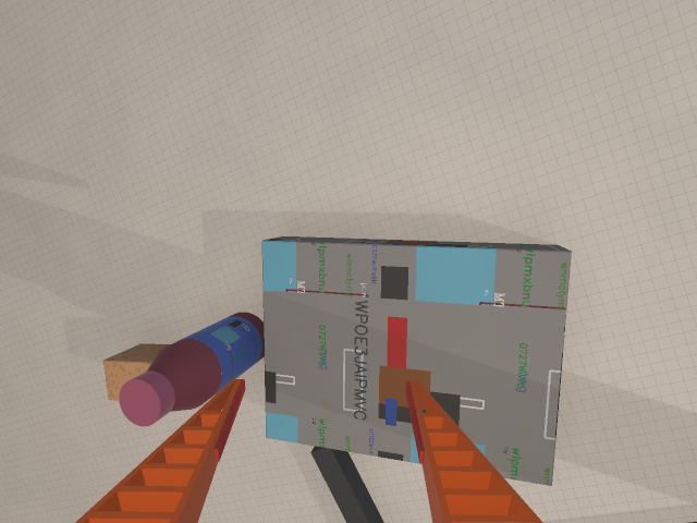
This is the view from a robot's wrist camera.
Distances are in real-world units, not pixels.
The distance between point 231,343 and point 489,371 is 186 mm.
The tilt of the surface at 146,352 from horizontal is 90°.
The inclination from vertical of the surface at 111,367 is 89°.
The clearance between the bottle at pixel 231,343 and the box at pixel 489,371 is 15 mm.
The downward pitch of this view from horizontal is 73°.
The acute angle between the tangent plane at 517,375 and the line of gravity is 90°.
